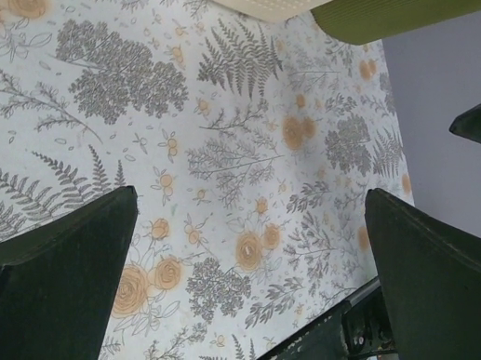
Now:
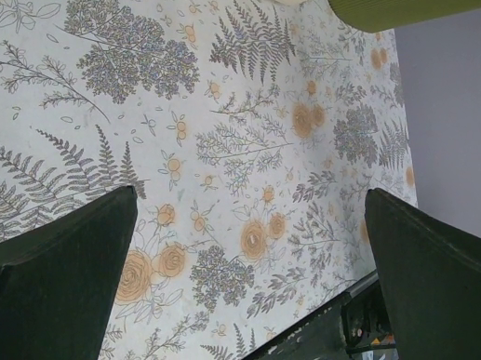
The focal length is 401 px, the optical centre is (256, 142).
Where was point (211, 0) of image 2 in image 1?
[197, 22]
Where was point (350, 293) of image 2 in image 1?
[350, 301]
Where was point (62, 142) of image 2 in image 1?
[57, 163]
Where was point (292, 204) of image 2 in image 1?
[286, 214]
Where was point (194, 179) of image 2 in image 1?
[187, 193]
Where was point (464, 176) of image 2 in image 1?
[460, 180]
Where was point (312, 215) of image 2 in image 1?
[307, 225]
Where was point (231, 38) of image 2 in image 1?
[218, 57]
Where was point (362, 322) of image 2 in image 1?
[363, 330]
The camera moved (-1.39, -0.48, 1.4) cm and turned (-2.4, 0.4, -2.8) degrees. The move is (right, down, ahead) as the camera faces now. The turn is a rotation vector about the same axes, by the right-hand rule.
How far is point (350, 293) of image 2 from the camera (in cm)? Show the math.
Match in image 1: (350, 301)
Lens distortion: small
Corrected for the turn = (350, 301) rotated by (2.4, -0.4, 2.8) degrees = (338, 286)
Parallax in x = 338 - 350 = -12 px
Pixels from centre = 338 - 256 = 82 px
Depth = (focal length · move right - pixels from centre · move ahead) / parallax = (401 · (-1.39) - 82 · 1.4) / (-12) = (-557.39 - 114.8) / (-12) = -672.19 / (-12) = 56.0 cm
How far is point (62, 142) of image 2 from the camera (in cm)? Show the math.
Match in image 1: (57, 163)
Lens distortion: small
Corrected for the turn = (57, 163) rotated by (2.4, -0.4, 2.8) degrees = (53, 136)
Parallax in x = 53 - 62 = -9 px, too small to triangulate
Estimated depth ≈ 28.4 cm
